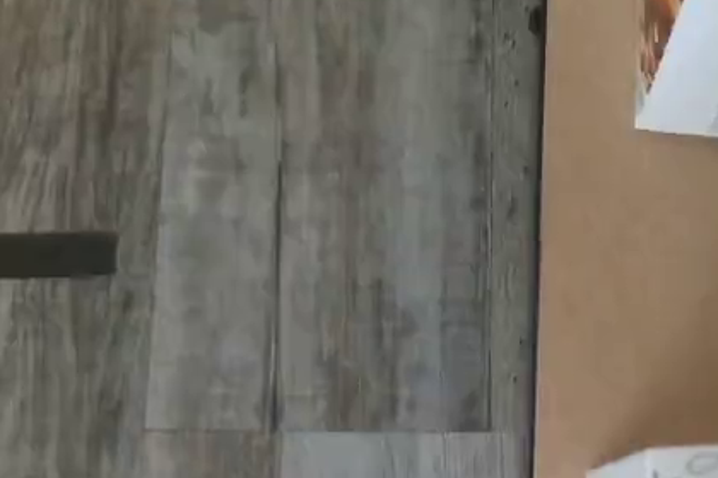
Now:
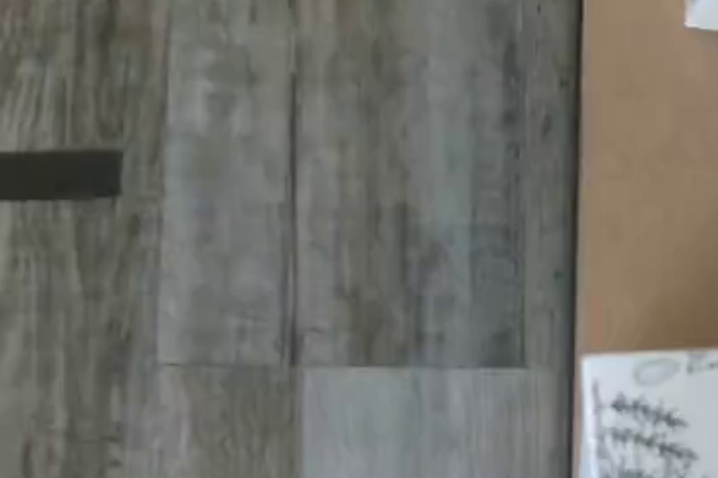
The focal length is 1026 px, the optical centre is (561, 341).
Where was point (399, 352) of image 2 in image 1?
[373, 417]
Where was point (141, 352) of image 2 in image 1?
[130, 418]
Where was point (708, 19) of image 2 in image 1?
[654, 123]
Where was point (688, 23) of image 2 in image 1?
[637, 125]
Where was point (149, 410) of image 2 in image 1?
[137, 473]
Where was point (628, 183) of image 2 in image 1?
[583, 265]
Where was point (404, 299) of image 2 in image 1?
[378, 368]
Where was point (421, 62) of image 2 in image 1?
[397, 152]
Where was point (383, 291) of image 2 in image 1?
[359, 361]
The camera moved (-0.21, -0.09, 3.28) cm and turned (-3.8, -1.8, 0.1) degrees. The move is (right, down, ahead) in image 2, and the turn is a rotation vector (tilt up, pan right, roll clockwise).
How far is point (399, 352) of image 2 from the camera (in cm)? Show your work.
Match in image 1: (373, 417)
Lens distortion: small
With the camera's turn undone = (373, 417) rotated by (3.8, 1.8, -0.1) degrees = (407, 349)
Disparity in x = 407 − 399 = 8 px, too small to triangulate
Estimated depth ≈ 38.5 cm
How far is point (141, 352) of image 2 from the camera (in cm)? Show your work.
Match in image 1: (130, 418)
Lens distortion: small
With the camera's turn undone = (130, 418) rotated by (3.8, 1.8, -0.1) degrees = (169, 350)
Disparity in x = 169 − 141 = 28 px
Pixels from centre = 169 − 561 = -392 px
Depth = (focal length × move right − pixels from centre × move ahead) ÷ disparity = (1026 × (-0.21) − (-392) × 3.28) ÷ 28 = (-215.46 − (-1285.76)) ÷ 28 = 1070.3 ÷ 28 = 38.2 cm
